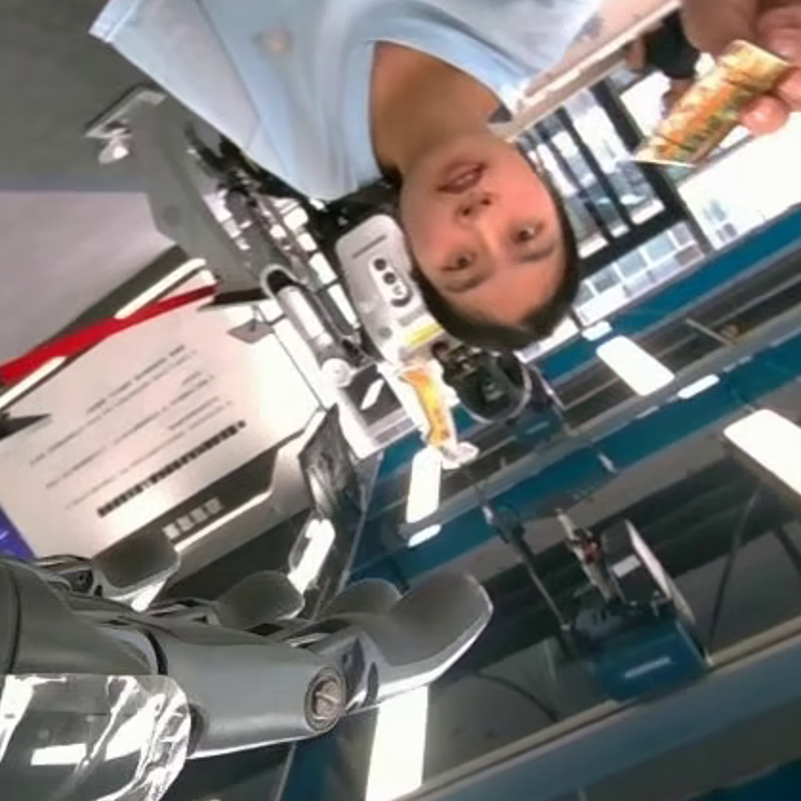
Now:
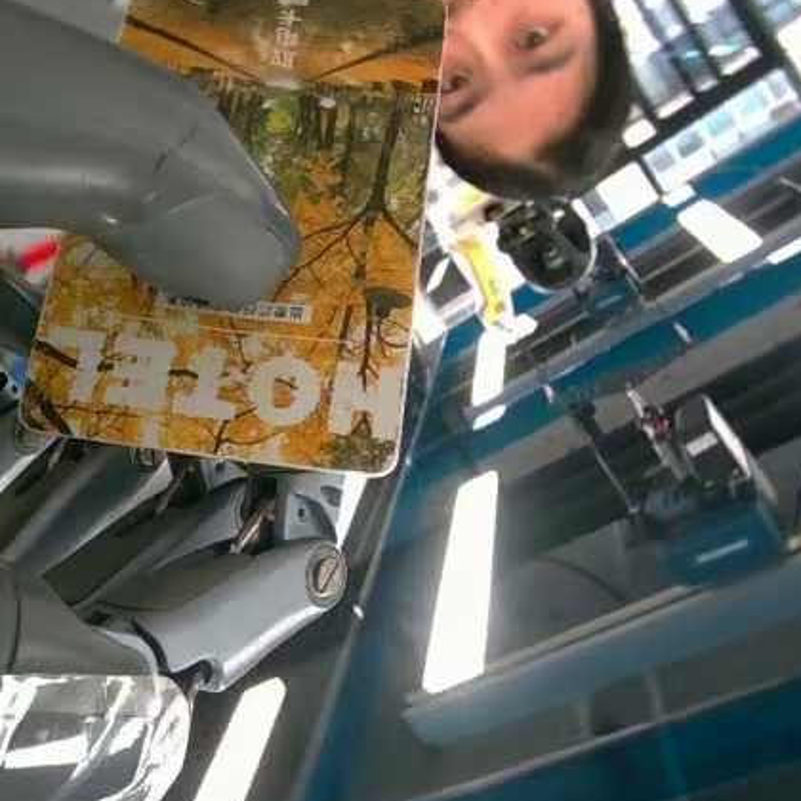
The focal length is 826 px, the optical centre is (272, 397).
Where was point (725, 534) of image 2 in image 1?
[650, 651]
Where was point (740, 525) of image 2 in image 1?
[663, 643]
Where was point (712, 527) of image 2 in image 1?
[637, 644]
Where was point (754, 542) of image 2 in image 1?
[675, 659]
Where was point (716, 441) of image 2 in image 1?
[638, 563]
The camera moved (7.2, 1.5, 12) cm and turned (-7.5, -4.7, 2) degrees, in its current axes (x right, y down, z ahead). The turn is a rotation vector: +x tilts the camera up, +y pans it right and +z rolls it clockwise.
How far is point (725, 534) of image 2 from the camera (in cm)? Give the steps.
Match in image 1: (650, 651)
Lens distortion: small
Without the rotation = (650, 651) rotated by (7.5, 4.7, -2) degrees = (729, 530)
Parallax in x = 729 - 725 = 4 px, too small to triangulate
Estimated depth ≈ 182.7 cm
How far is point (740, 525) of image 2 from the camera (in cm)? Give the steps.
Match in image 1: (663, 643)
Lens distortion: small
Without the rotation = (663, 643) rotated by (7.5, 4.7, -2) degrees = (743, 522)
Parallax in x = 743 - 740 = 3 px, too small to triangulate
Estimated depth ≈ 181.6 cm
